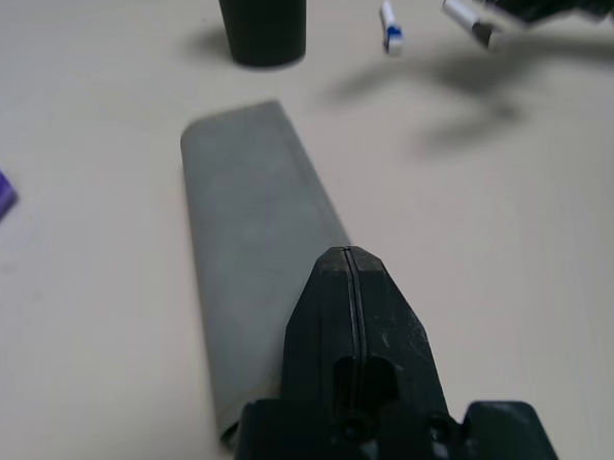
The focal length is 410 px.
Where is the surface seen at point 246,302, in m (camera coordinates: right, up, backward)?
(-0.018, -0.022, -0.123)

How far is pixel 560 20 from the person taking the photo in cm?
35.2

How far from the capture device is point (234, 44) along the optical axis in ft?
1.013

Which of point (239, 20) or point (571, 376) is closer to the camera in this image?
point (571, 376)

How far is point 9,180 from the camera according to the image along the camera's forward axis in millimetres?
230

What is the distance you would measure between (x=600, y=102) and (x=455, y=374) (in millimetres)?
220

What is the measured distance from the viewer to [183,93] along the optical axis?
293 mm

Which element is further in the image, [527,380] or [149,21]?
[149,21]

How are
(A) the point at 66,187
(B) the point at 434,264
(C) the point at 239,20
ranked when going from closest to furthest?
(B) the point at 434,264 < (A) the point at 66,187 < (C) the point at 239,20

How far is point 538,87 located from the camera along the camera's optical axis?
26.8cm

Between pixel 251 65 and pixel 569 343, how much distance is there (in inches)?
10.80

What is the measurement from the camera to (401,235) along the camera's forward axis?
0.591 ft

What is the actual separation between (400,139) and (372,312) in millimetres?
166

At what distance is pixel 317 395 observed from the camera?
0.074 metres

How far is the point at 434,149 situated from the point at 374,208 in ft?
0.199

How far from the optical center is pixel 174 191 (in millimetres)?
212

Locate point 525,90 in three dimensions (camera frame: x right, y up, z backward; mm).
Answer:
(146, 94, -267)

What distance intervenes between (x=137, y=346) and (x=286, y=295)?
0.217 ft

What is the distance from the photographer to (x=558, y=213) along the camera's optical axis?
0.600ft

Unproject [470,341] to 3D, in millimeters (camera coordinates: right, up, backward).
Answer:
(58, -39, -141)

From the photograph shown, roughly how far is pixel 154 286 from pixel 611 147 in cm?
24.3

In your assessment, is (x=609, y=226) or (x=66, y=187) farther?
(x=66, y=187)

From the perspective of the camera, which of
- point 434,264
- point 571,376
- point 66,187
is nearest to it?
point 571,376
